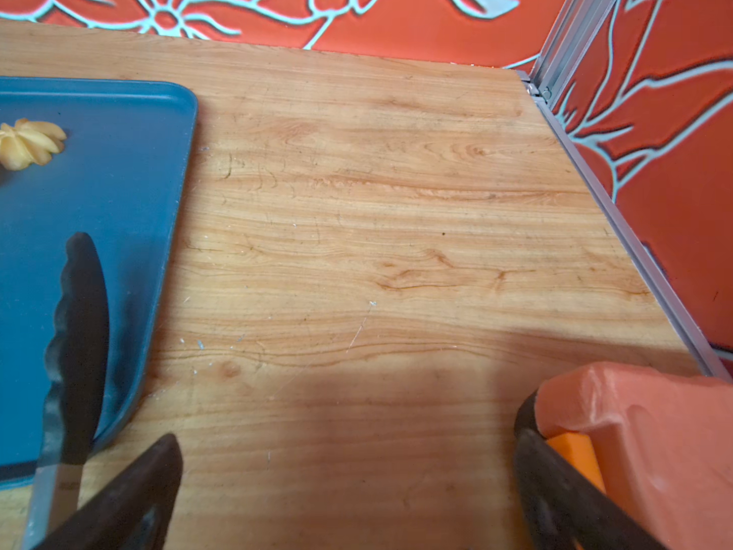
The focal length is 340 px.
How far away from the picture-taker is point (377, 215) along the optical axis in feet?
0.80

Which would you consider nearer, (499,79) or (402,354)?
(402,354)

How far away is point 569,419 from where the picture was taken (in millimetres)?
129

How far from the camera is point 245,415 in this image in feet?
0.52

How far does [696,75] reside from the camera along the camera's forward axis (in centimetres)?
28.4

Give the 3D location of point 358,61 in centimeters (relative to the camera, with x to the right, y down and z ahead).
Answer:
(-1.0, -22.8, 37.7)

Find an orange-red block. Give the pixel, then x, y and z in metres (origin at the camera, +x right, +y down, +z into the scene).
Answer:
(715, 460), at (0.114, 0.056, 0.121)

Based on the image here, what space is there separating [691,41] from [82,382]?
18.32 inches

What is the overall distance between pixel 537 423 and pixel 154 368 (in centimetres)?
17.4

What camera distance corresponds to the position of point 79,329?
13.0 centimetres

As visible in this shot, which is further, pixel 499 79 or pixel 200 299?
pixel 499 79

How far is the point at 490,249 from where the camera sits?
0.24 metres

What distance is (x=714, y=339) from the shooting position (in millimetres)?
267

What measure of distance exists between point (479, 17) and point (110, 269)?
1.570 feet

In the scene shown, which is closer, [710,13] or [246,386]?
[246,386]

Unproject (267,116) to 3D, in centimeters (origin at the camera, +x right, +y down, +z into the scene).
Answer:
(-8.8, -13.1, 29.0)

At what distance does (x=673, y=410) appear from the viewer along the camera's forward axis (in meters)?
0.13

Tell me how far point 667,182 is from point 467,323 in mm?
247
